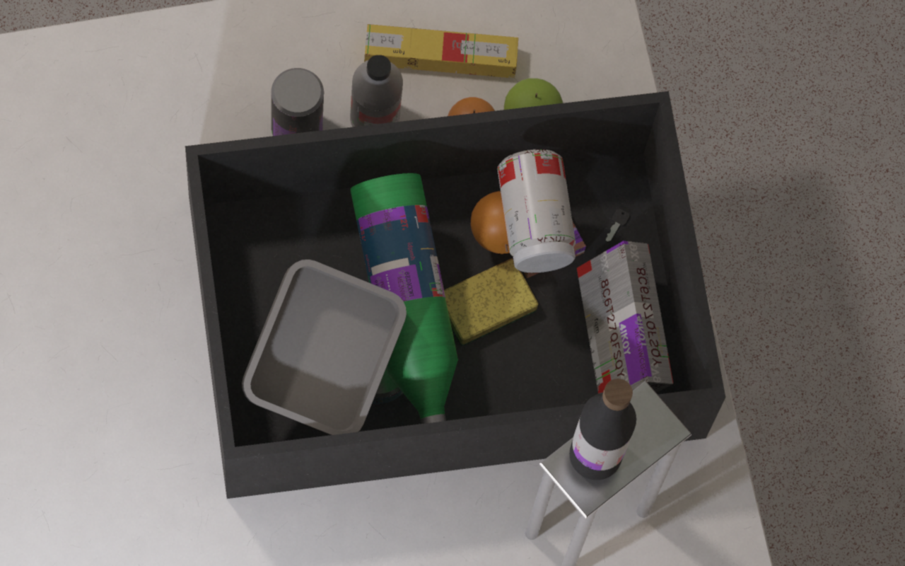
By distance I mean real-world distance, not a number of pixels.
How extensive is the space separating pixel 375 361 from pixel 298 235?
251 millimetres

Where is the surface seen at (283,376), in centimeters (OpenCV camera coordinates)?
(-20.4, 11.2, 350.9)

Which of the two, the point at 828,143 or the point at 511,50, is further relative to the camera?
the point at 828,143

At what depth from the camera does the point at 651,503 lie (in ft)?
11.594

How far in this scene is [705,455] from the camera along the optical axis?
3627 millimetres

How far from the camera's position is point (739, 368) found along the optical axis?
171.13 inches

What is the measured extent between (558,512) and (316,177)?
0.519m

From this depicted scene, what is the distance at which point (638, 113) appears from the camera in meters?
3.624

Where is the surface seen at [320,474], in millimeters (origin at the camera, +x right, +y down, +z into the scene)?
(-160, 232, 3531)

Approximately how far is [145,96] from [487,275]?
50.3 centimetres

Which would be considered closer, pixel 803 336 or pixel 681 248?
pixel 681 248

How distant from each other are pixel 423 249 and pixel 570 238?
0.179 metres

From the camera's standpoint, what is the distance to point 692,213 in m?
4.427

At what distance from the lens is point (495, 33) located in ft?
12.487

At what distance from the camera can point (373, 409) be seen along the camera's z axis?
11.875 feet

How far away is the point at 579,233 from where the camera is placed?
3715 millimetres

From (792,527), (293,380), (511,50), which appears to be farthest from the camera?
(792,527)
